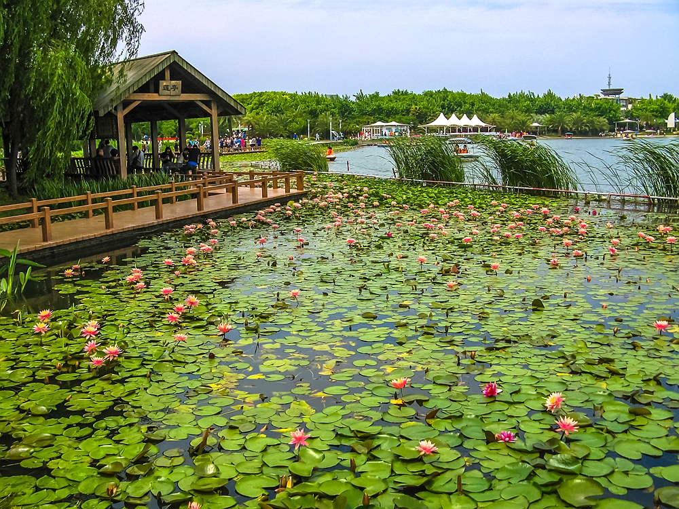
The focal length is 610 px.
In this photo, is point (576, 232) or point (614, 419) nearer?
point (614, 419)

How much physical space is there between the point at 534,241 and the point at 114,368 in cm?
578

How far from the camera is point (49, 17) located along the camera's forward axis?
440 inches

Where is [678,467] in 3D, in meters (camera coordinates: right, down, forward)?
(1.53, 0.96, 2.76)

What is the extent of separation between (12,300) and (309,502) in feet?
14.7

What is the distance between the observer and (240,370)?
404 centimetres

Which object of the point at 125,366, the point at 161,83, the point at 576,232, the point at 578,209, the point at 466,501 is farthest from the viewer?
the point at 161,83

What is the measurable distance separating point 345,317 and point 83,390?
210 centimetres

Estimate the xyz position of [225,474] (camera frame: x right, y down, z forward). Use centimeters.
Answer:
(-52, 100, 280)

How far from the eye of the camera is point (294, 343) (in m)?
4.49

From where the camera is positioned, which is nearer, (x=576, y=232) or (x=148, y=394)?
(x=148, y=394)

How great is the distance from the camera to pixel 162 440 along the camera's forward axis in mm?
3125

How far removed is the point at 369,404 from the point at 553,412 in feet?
3.29

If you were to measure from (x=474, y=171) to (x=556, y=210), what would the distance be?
4843 mm

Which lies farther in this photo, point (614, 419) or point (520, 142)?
point (520, 142)

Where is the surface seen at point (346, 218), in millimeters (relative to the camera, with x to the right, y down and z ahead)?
(125, -627, 10766)

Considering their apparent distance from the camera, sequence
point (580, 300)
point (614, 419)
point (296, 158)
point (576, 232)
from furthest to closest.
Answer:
point (296, 158) > point (576, 232) > point (580, 300) > point (614, 419)

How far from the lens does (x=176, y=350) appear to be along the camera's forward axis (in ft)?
14.4

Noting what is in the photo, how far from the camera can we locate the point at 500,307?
5.31m

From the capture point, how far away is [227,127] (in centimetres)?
6738

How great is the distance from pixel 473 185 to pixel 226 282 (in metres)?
9.56

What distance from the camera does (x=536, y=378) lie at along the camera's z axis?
12.4 ft

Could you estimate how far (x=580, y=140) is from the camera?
255 ft
